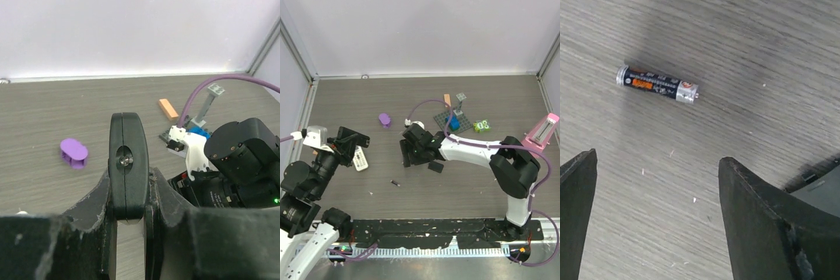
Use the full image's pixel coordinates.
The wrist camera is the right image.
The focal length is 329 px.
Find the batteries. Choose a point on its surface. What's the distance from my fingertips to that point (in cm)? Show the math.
Where the fingertips would meet: pixel (655, 163), depth ≈ 14.9 cm
Batteries: pixel (657, 83), depth ≈ 16.4 cm
Ahead = object depth − fingertip depth = 16.4 − 14.9 = 1.5 cm
Right of the fingertips ≈ 0.0 cm
Down from the fingertips ≈ -3.8 cm
Distance = √(ahead² + right² + down²) = √(1.5² + 0.0² + (-3.8)²) = 4.1 cm
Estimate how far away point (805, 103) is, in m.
0.16
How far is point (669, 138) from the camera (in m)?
0.18
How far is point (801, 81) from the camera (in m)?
0.15
